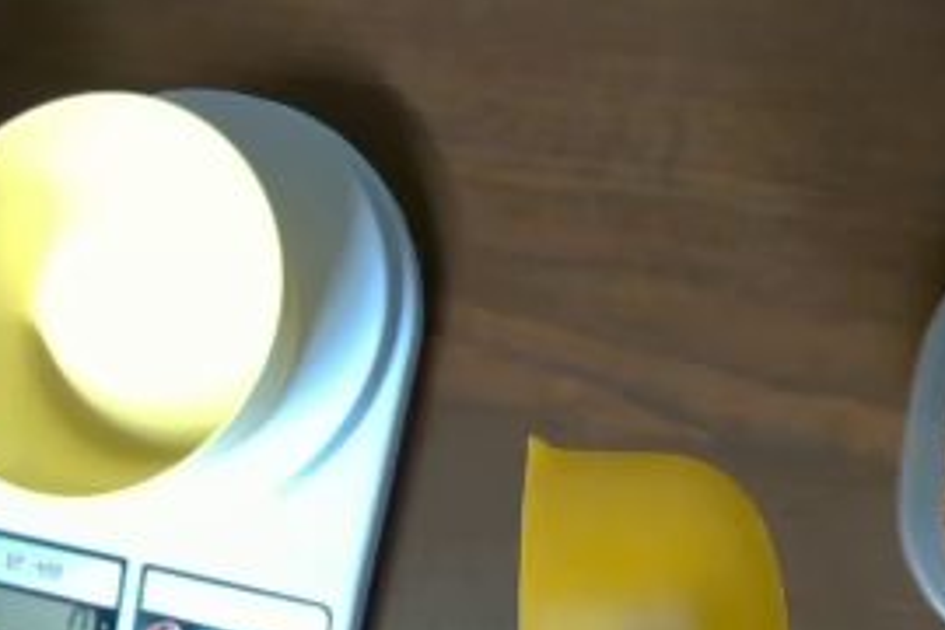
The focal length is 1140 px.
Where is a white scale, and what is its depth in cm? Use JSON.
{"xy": [141, 610], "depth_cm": 37.6}
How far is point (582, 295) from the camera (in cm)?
38.2
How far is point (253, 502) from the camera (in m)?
0.368
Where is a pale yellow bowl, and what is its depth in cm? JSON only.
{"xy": [96, 267], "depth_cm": 36.7}
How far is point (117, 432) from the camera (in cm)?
36.2
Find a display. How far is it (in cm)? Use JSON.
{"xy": [15, 617], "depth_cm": 38.6}
